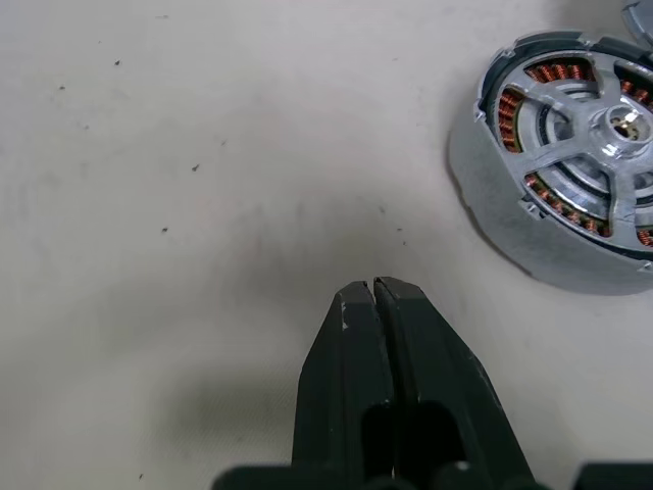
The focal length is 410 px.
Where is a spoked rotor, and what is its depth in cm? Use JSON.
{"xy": [602, 129], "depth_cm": 12.2}
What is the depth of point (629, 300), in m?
0.128
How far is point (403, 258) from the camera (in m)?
0.127
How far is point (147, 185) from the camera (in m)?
0.122
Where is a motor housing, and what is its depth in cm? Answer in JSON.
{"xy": [499, 225], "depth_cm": 12.4}
